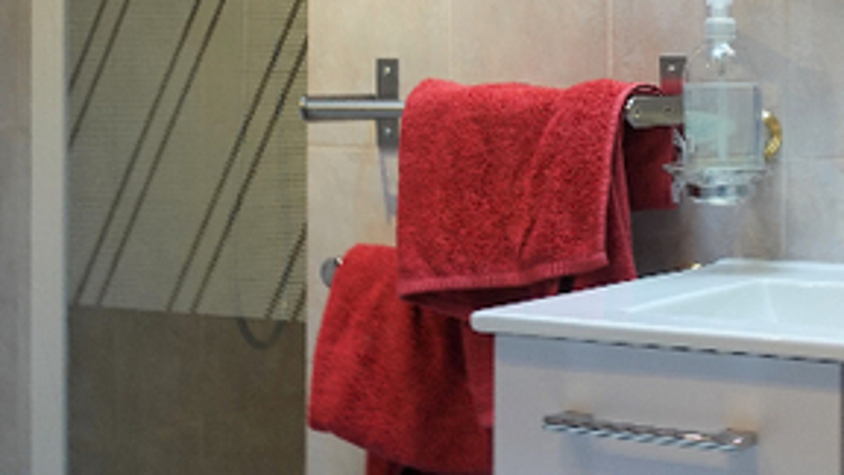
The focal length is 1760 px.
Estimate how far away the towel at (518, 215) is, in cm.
185.4
